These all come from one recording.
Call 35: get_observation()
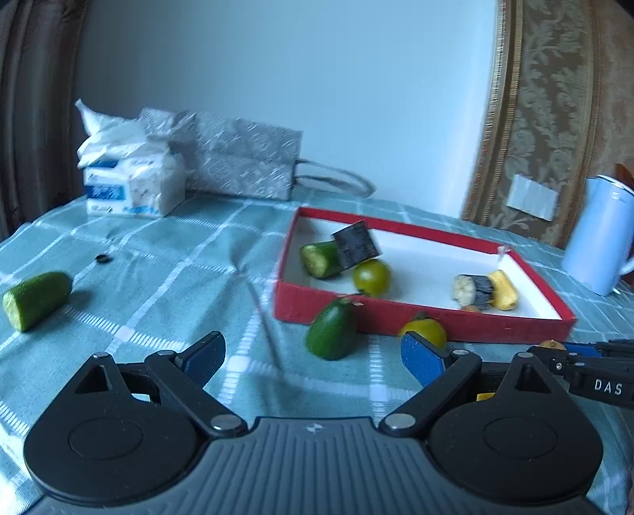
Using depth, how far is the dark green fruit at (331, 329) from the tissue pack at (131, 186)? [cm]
32 cm
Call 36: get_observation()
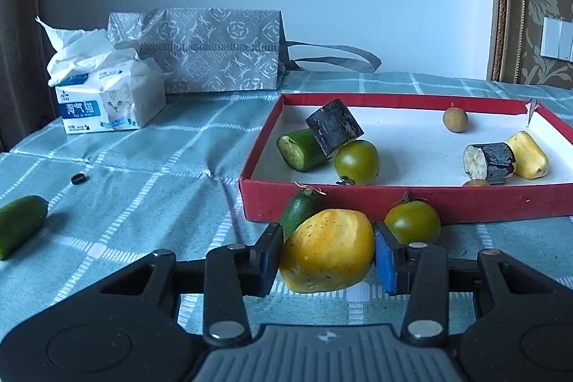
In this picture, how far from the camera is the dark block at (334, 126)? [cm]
25 cm
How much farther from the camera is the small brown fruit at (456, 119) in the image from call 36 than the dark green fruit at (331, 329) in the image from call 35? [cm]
17 cm
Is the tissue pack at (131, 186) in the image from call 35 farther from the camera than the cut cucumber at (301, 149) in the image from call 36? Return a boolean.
true
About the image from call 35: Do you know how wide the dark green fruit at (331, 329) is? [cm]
3 cm
